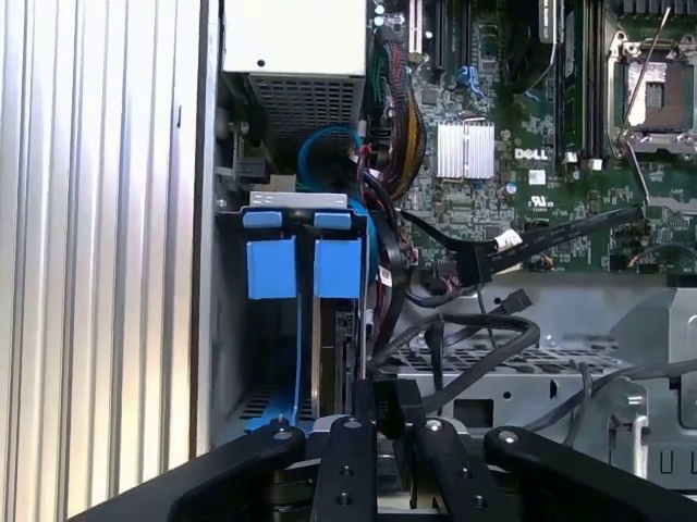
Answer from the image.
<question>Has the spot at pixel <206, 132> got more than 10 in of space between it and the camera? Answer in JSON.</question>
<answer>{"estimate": false}</answer>
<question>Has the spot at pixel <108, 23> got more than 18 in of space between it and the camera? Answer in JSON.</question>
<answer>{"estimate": false}</answer>
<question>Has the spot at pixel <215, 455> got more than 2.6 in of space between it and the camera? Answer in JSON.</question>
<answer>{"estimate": true}</answer>
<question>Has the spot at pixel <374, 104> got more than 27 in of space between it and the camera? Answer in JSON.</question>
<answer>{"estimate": false}</answer>
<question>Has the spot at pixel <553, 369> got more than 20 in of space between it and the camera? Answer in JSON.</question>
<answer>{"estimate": false}</answer>
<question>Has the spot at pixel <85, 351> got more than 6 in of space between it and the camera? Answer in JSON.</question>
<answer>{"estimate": true}</answer>
